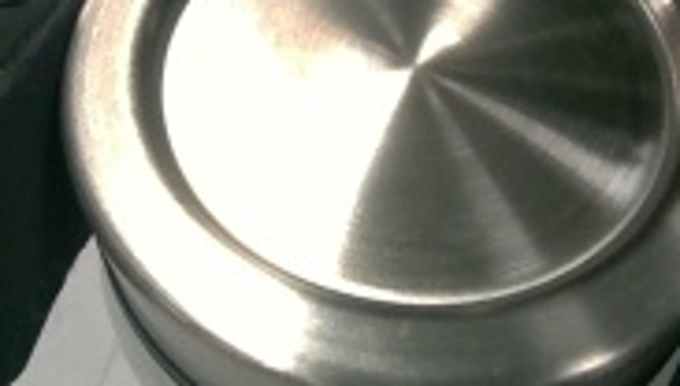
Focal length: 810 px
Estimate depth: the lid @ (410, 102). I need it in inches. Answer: 3.2 inches.
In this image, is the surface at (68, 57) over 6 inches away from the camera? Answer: Nope.
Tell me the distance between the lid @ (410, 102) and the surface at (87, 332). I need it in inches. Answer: 6.6 inches.
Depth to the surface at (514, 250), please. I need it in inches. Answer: 2.9 inches.
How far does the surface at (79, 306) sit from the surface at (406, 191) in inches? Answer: 6.7 inches.
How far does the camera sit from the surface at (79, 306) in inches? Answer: 8.8 inches.
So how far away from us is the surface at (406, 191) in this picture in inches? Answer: 3.0 inches.
